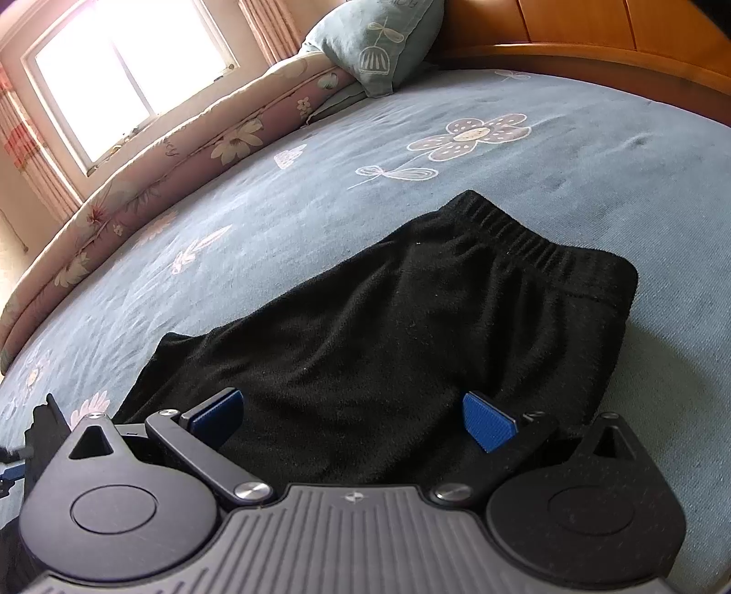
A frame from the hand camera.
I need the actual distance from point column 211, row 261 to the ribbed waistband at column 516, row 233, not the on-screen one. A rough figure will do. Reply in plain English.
The direct distance between point column 211, row 261 and the ribbed waistband at column 516, row 233 works out to 14 inches.

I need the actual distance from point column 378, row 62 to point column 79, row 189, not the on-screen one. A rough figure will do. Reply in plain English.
The direct distance between point column 378, row 62 and point column 79, row 189 works out to 100 inches.

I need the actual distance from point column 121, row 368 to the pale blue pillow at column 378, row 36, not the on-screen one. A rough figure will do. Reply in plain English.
The direct distance between point column 121, row 368 and the pale blue pillow at column 378, row 36 works out to 35 inches.

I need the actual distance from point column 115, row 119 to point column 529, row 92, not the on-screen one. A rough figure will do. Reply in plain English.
The direct distance between point column 115, row 119 and point column 529, row 92 works out to 108 inches.

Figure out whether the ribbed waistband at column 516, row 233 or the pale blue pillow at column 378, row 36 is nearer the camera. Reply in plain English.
Checking the pale blue pillow at column 378, row 36 against the ribbed waistband at column 516, row 233, the one with less depth is the ribbed waistband.

